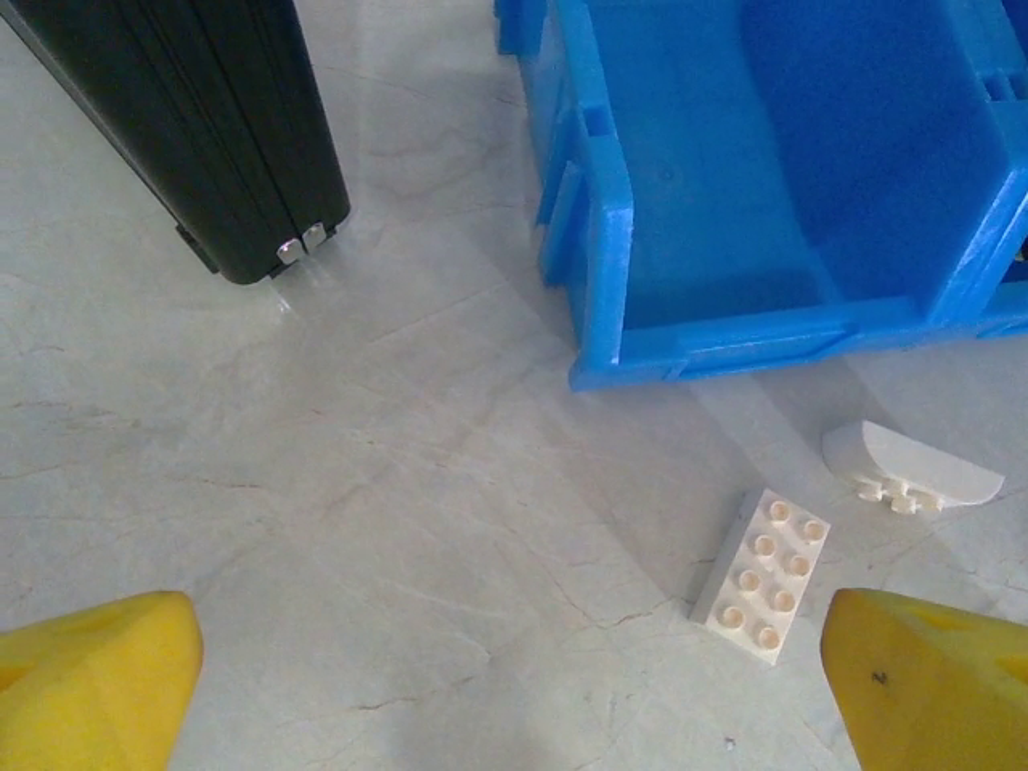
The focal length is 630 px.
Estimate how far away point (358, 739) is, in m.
0.245
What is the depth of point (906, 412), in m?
0.302
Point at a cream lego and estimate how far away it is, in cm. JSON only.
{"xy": [766, 575], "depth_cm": 25.6}
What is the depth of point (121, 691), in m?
0.076
